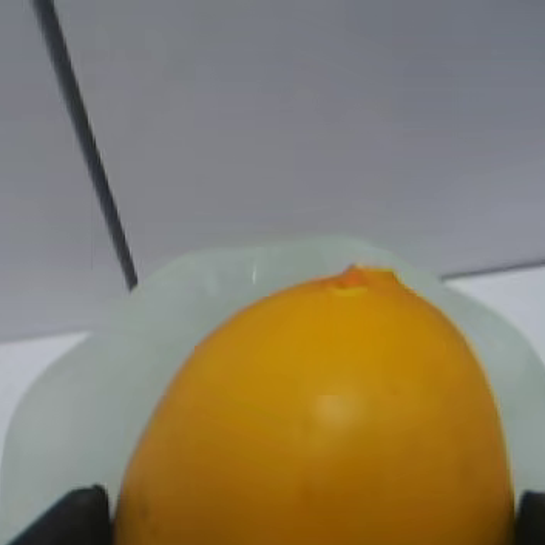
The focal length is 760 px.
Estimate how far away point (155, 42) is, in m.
0.204
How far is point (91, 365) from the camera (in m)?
0.275
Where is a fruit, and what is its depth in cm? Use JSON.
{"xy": [315, 513], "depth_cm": 9.4}
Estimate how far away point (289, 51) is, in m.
0.215
